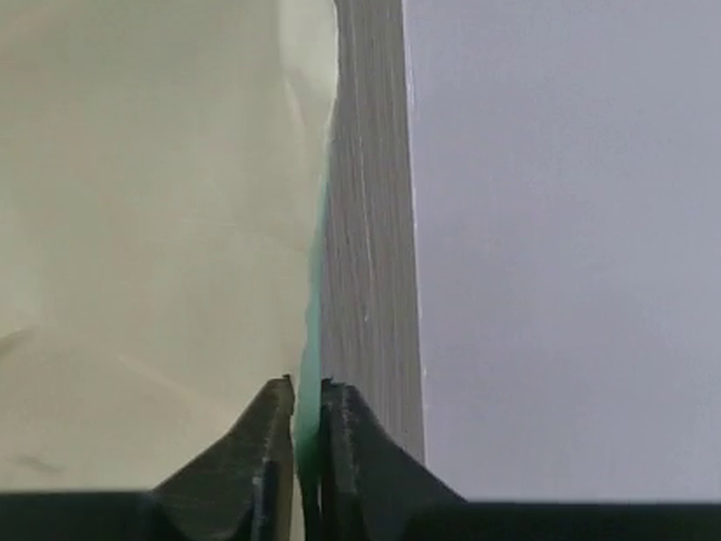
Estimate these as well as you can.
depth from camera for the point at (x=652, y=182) Approximately 33.6 centimetres
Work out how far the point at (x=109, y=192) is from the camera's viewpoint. Approximately 35.7 centimetres
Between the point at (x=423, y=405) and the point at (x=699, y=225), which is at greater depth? The point at (x=423, y=405)
